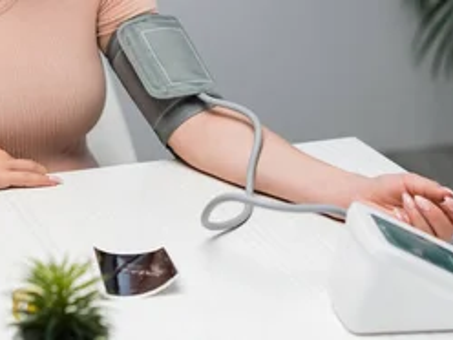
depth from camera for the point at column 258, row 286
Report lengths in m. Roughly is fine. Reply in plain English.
1.9 metres from the camera.

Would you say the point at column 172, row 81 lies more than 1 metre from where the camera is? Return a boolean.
true

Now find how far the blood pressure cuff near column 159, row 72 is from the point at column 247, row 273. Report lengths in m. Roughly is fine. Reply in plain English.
Best guess: 0.4 metres.

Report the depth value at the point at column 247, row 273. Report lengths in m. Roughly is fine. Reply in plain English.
1.9 metres, roughly.

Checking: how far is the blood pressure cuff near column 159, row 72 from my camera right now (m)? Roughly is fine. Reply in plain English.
2.3 metres.

